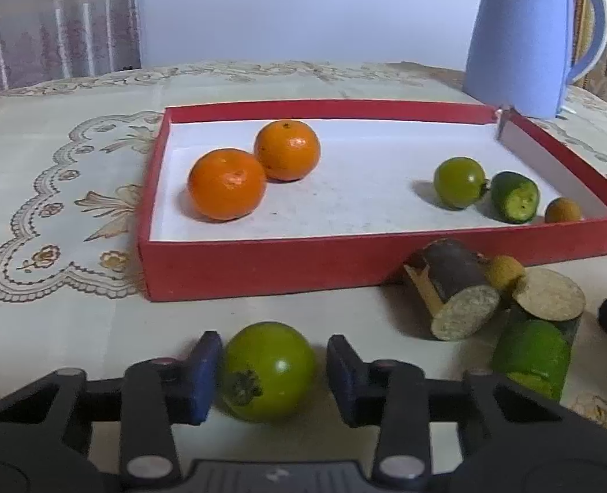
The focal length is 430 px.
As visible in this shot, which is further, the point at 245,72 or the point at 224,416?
the point at 245,72

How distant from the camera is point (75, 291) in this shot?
191 mm

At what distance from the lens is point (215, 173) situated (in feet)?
0.746

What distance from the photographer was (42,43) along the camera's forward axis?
832mm

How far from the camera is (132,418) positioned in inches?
2.89

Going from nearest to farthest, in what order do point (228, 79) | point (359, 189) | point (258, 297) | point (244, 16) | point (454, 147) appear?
point (258, 297), point (359, 189), point (454, 147), point (228, 79), point (244, 16)

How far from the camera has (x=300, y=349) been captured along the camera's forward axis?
0.137 m

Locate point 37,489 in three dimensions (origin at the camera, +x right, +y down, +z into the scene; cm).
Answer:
(-3.9, 3.7, 4.8)

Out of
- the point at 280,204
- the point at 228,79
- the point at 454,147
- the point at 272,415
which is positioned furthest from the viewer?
the point at 228,79

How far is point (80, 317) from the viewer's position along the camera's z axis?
177 mm

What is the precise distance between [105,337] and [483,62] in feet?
1.846

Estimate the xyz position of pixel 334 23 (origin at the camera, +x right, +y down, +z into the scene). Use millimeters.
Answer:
(92, -606, 1062)

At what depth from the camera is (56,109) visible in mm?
423

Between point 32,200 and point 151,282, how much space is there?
15.3 centimetres

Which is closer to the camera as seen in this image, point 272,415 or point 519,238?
point 272,415

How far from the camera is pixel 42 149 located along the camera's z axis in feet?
1.093

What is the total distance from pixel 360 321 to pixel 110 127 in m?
0.318

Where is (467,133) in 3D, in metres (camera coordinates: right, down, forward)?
(0.156, -0.105, 0.377)

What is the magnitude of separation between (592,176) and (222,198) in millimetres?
278

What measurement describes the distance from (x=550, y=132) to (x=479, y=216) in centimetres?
29.9

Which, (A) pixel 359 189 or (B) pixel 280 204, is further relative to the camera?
(A) pixel 359 189

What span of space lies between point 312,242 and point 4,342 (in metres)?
0.148

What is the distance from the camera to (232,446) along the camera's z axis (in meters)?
0.136
